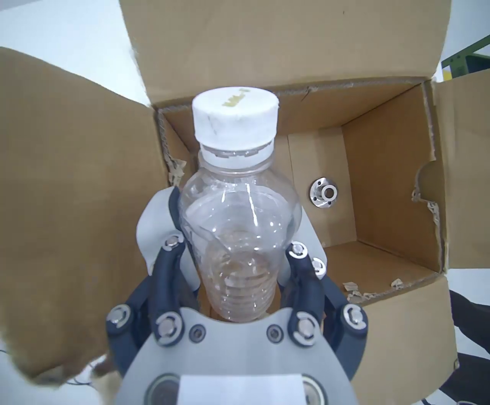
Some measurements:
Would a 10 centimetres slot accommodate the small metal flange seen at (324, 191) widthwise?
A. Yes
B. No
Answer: A
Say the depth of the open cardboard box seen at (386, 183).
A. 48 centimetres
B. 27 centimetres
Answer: B
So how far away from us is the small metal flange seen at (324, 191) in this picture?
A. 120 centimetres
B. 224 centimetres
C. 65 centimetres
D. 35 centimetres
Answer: D
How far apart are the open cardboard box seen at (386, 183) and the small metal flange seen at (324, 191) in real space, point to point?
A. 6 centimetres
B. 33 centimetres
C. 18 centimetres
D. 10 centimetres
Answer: D
